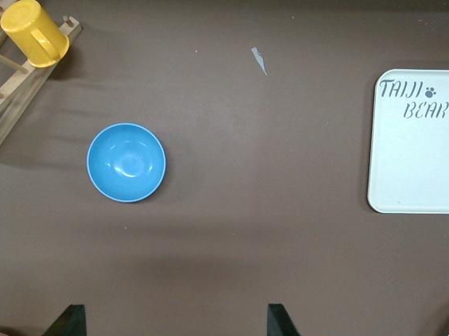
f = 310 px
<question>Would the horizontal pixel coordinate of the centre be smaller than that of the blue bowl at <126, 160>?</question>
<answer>no</answer>
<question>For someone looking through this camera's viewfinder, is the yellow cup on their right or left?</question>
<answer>left</answer>
